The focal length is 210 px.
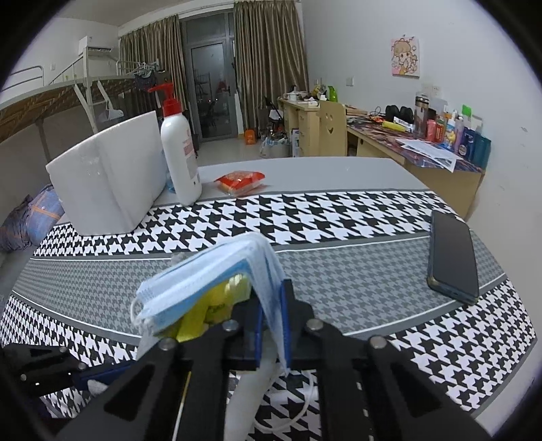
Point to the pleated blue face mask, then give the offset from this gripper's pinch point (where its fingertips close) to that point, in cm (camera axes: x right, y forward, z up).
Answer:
(210, 281), offset (-3.3, -2.7, 1.0)

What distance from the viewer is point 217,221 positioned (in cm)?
28.1

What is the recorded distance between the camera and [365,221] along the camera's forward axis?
262mm

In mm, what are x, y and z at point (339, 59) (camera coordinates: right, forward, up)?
(761, 1623, 1902)

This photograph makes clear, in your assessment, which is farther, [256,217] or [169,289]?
[256,217]

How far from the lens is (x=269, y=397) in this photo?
11.3 cm

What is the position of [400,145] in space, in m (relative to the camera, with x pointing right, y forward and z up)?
(0.455, 0.586, 0.304)

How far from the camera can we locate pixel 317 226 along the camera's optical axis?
0.26 meters

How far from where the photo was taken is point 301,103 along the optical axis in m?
1.82

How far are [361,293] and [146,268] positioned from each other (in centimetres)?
23.9

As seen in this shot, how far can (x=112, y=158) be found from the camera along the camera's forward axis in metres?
0.21

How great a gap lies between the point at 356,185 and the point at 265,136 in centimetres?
319.0

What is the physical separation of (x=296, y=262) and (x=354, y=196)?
0.565 ft

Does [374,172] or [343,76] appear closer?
[374,172]

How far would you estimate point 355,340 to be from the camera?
0.07 meters

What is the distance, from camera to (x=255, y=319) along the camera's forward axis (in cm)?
8.3

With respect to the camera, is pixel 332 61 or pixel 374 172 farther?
pixel 332 61

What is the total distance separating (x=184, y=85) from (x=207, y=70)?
1.658ft
